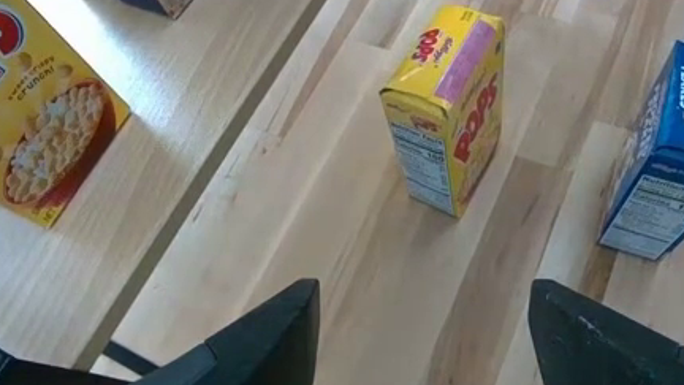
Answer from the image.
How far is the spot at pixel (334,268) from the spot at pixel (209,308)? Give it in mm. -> 95
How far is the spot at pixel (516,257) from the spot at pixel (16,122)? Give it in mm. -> 289
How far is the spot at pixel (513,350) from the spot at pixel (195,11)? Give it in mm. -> 278
